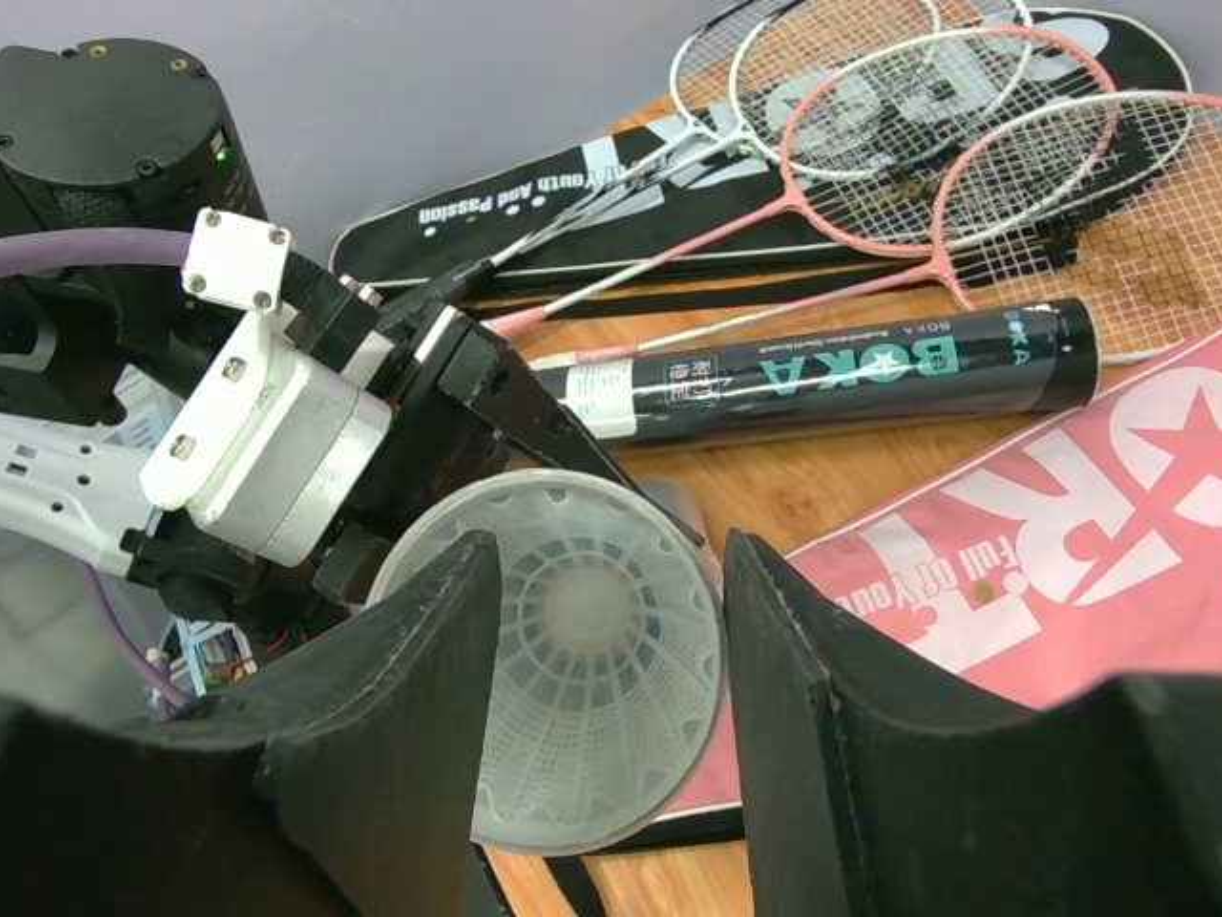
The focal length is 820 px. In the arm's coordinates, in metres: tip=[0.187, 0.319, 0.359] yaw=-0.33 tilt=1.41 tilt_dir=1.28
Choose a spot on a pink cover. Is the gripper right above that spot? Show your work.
Pink cover: pixel (1182, 530)
Where the gripper would land: (740, 805)
Offset right in the picture ≈ 0.257 m
Offset up in the picture ≈ 0.136 m
Picture right, in the arm's axes = (cos(yaw), sin(yaw)) = (cos(-0.33), sin(-0.33)) = (0.946, -0.324)
Picture up, in the arm's axes = (-sin(yaw), cos(yaw)) = (0.324, 0.946)
Move = offset right × picture right + offset up × picture up = 0.257 × (0.946, -0.324) + 0.136 × (0.324, 0.946) = (0.287, 0.045) m
New position = tip + move = (0.187, 0.319) + (0.287, 0.045) = (0.474, 0.364) m
Length of the move = √(0.287² + 0.045²) = 0.291 m
Lined up (within 0.02 m)? 0.291 ≥ 0.02, so no
